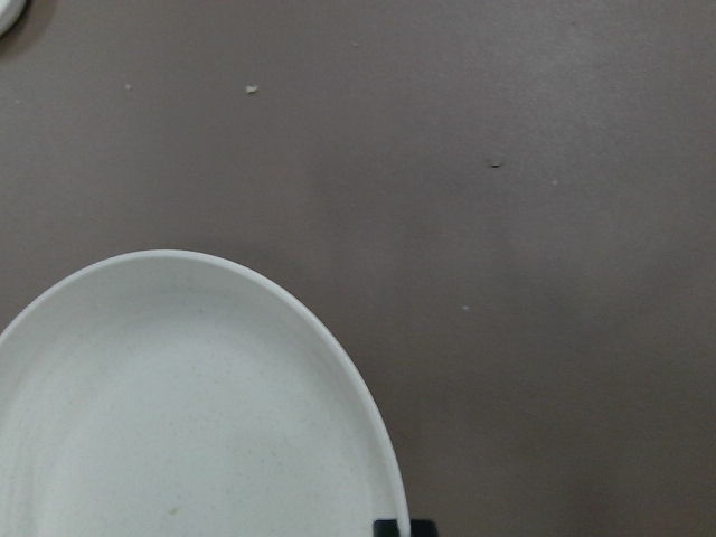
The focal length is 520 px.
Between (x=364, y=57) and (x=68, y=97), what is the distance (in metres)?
0.175

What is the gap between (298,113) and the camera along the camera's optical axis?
24.9 centimetres

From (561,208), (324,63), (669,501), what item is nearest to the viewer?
(669,501)

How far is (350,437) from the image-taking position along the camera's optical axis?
0.195 meters

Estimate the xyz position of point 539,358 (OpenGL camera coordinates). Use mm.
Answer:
(67, -34, -192)

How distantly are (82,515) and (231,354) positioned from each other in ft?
0.306

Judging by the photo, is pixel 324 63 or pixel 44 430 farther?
pixel 324 63

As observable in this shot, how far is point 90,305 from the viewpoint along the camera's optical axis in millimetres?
214

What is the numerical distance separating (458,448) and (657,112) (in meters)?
0.151

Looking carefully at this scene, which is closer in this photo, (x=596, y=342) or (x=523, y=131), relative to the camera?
(x=596, y=342)

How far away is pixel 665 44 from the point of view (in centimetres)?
20.8

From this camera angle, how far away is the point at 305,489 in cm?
19.3

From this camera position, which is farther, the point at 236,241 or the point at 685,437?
the point at 236,241

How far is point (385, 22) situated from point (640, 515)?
22.8cm

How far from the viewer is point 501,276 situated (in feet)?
0.667

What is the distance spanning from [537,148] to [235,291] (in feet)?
0.449

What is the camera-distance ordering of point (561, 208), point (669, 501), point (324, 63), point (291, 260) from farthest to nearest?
point (324, 63) → point (291, 260) → point (561, 208) → point (669, 501)

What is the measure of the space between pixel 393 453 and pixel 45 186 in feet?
0.769

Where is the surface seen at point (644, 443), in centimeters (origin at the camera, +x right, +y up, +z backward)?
(9.8, -6.1, -17.7)

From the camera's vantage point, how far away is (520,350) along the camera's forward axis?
0.639 ft

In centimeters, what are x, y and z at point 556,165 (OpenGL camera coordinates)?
(7.9, 4.1, -20.8)

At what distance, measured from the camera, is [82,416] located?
0.725 feet

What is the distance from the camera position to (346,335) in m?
0.215
